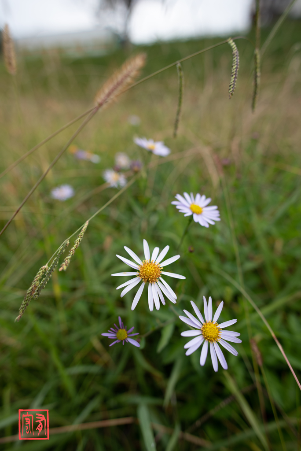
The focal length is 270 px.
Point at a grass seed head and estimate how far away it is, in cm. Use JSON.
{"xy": [233, 67], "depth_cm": 13.0}
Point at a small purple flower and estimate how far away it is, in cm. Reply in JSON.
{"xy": [121, 334], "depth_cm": 12.8}
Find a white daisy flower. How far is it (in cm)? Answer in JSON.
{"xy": [209, 334], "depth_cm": 12.9}
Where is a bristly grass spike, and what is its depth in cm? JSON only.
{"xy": [180, 97], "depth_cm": 16.7}
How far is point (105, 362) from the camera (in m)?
0.229
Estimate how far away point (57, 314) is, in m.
0.247
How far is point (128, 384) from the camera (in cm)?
22.4
